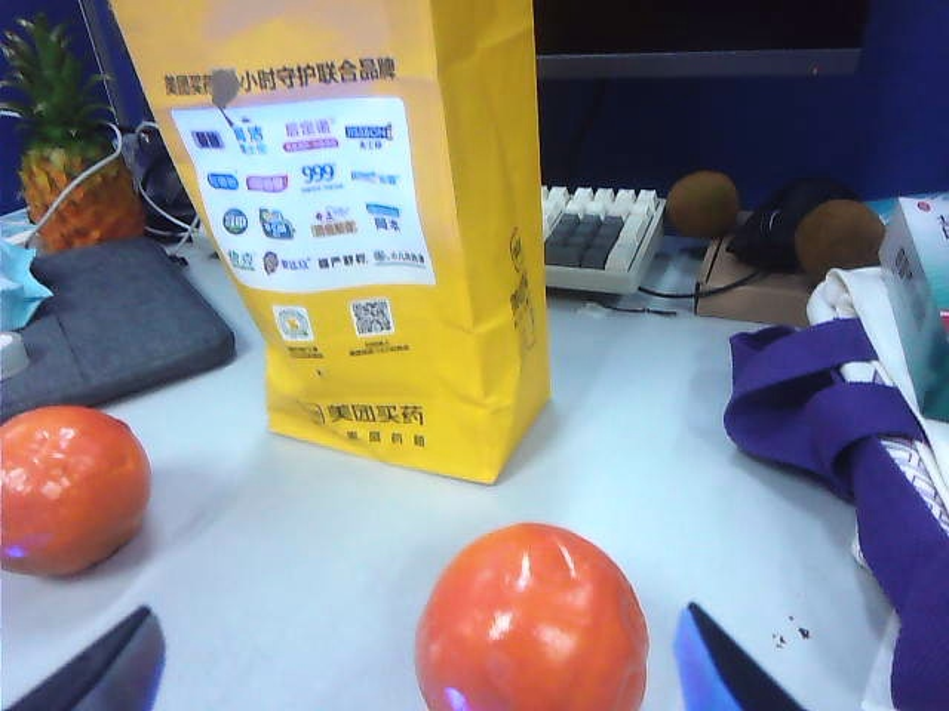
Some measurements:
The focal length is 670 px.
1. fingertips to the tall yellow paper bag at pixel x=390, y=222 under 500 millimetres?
Yes.
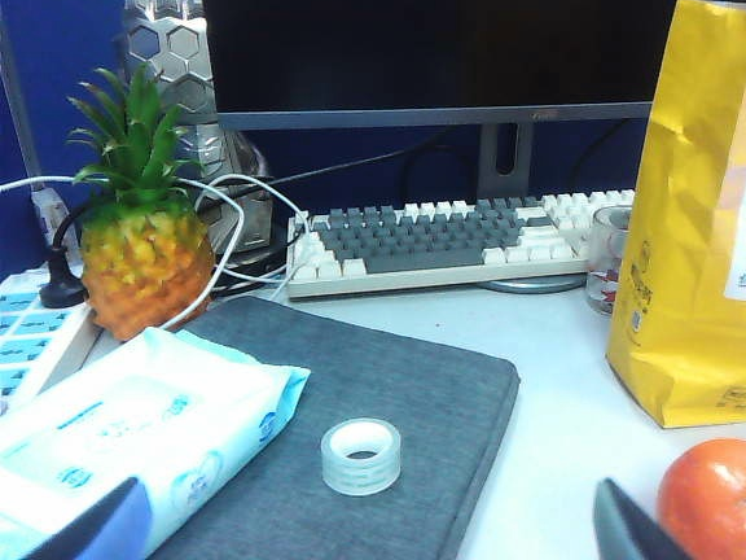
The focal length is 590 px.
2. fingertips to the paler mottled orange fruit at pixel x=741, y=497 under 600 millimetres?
Yes.
